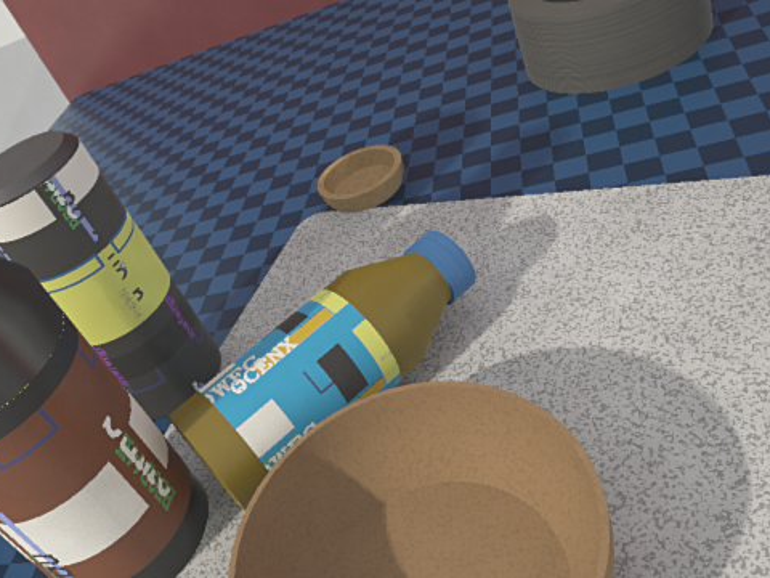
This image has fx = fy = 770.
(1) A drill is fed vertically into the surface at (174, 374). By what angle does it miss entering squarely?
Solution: 90°.
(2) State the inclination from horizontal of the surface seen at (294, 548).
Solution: 62°.
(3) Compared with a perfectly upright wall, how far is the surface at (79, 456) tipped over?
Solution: 0°.
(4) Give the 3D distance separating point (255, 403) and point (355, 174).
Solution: 21.9cm.
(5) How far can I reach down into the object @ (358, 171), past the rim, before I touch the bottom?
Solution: 1.0cm.
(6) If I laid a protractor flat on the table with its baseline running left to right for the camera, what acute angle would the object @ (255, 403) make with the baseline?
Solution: 40°.
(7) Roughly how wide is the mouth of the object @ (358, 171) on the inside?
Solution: 4.3cm.
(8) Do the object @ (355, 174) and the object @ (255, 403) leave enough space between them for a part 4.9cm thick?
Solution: Yes.
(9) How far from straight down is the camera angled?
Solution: 53°.
